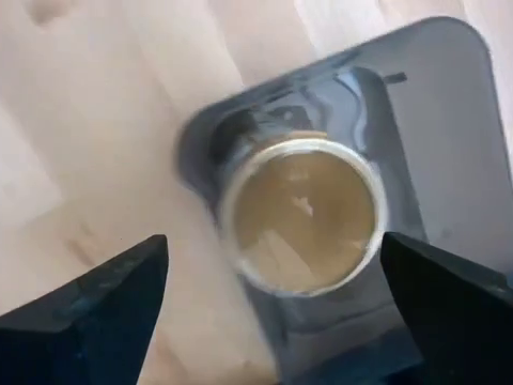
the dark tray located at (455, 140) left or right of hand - Right.
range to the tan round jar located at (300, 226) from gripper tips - 0.021m.
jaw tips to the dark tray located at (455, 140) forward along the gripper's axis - 0.136m.
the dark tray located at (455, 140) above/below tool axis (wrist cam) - Up by 0.008m.
